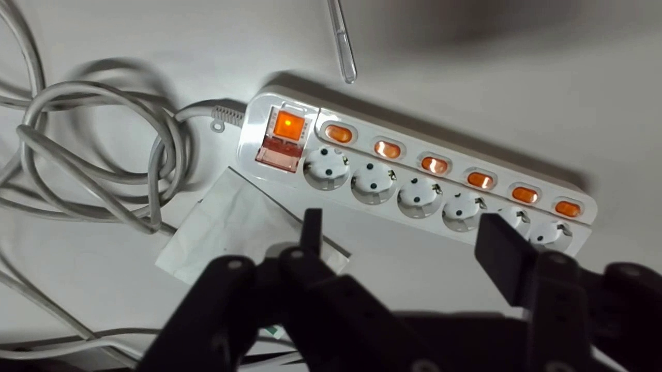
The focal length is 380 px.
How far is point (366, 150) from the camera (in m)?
0.31
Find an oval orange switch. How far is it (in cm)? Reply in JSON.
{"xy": [566, 208], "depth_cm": 33.4}
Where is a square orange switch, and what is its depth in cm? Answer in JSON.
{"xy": [288, 128], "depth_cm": 30.5}
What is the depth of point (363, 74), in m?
0.32
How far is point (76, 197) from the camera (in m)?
0.37
